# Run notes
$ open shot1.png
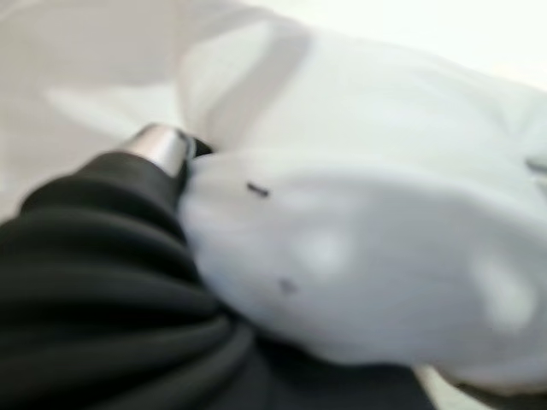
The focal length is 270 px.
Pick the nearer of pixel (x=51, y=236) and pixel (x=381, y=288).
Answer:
Pixel (x=51, y=236)
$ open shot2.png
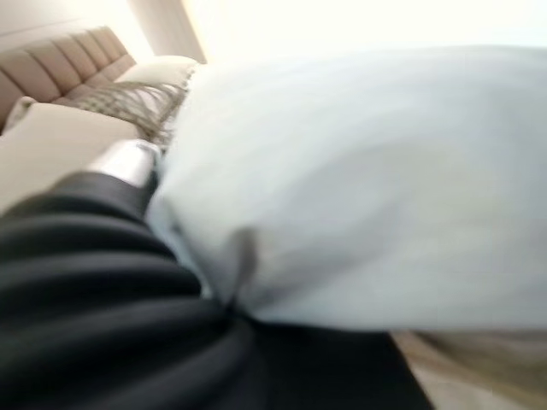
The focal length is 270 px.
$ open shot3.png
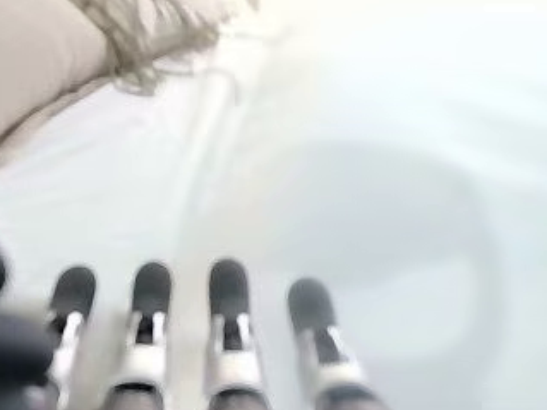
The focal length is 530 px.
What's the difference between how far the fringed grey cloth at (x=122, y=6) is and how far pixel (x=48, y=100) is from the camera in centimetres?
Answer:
28.1 cm
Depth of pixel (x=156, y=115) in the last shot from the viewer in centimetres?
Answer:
67.8 cm
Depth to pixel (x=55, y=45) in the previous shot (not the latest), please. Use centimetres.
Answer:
116.6 cm
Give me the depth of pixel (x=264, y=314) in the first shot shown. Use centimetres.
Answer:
7.5 cm
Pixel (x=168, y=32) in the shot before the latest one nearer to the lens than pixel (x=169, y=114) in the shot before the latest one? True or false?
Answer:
False
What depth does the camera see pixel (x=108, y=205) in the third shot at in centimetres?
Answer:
44.4 cm
